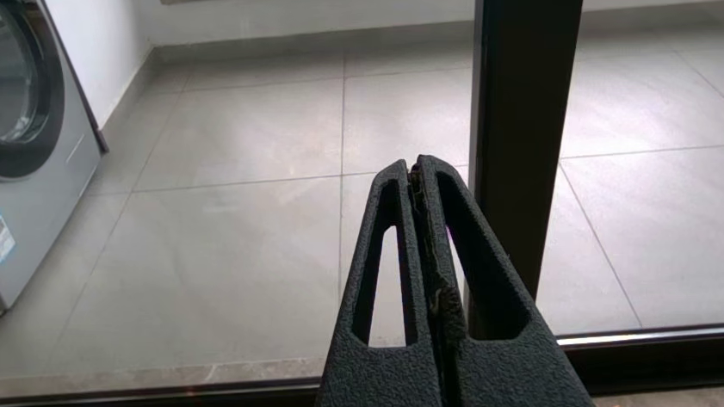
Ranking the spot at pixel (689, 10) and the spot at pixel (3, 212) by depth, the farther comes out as the spot at pixel (689, 10).
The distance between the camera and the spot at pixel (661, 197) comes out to 1.300 metres.
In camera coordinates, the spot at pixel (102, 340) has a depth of 1.117 metres.
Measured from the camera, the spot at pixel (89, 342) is 1.117 metres away.
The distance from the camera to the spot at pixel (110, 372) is 1.041 metres.
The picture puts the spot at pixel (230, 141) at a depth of 1.547 metres.
